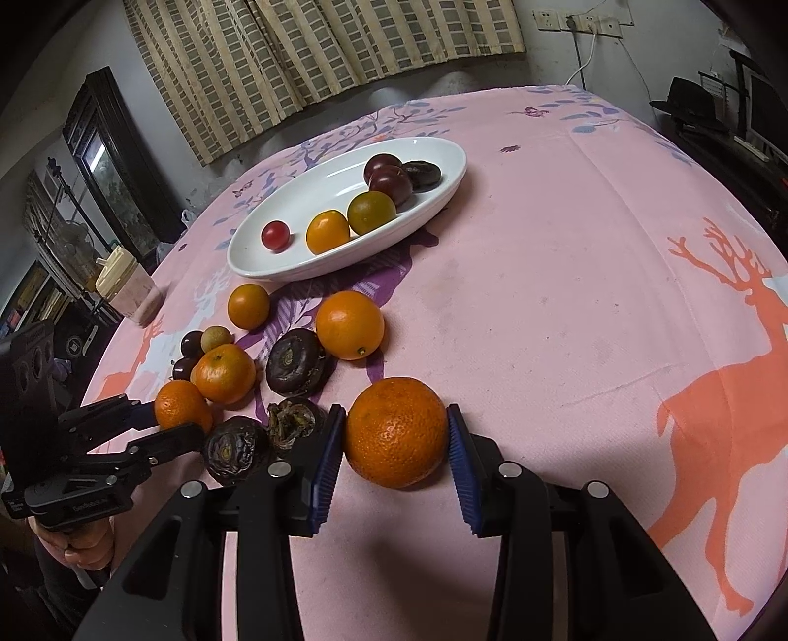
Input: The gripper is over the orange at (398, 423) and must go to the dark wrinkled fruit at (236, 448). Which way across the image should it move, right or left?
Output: Left
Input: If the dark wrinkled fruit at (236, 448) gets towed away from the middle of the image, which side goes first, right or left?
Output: Left
